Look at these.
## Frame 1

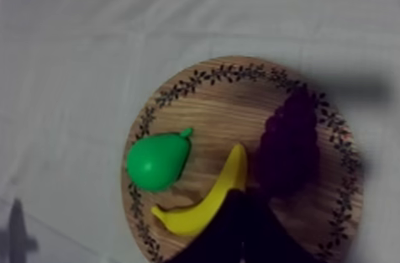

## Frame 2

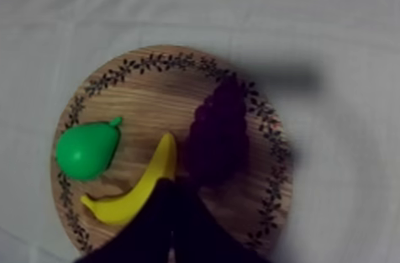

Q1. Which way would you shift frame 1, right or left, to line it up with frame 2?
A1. Left.

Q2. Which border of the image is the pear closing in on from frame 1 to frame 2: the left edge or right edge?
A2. Left edge.

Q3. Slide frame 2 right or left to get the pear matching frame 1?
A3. Right.

